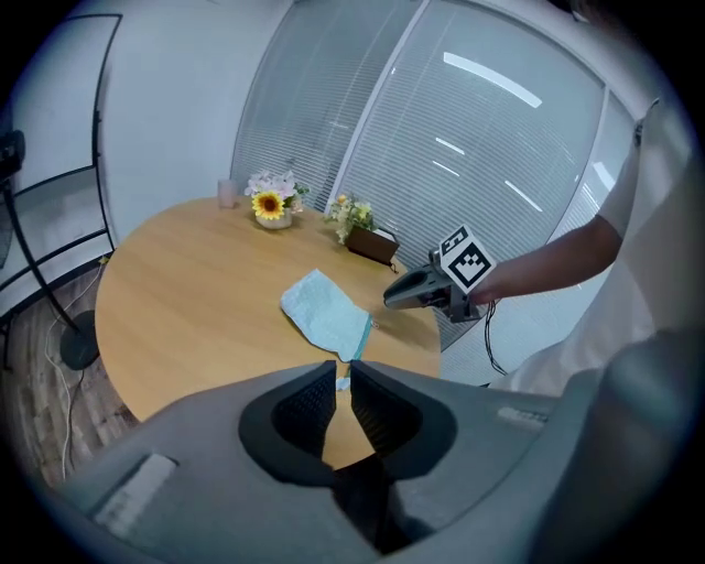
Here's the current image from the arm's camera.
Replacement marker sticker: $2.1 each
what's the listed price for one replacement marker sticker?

It's listed at $2.1 each.

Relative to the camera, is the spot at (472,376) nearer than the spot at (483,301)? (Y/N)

N

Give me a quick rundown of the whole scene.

A round wooden table stands in a room with a white wall and glass panels with blinds, and it holds a light blue cloth-like item and some flower arrangements. A person on the right reaches in with a gripper carrying a black and white marker cube. The dark jaws of the camera's own gripper are in the foreground.

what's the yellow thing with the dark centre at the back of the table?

A sunflower, possibly artificial

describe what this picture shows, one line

A wrist-camera view of a wooden table with flowers and a light blue item on it, with a second gripper held by a person at the right.

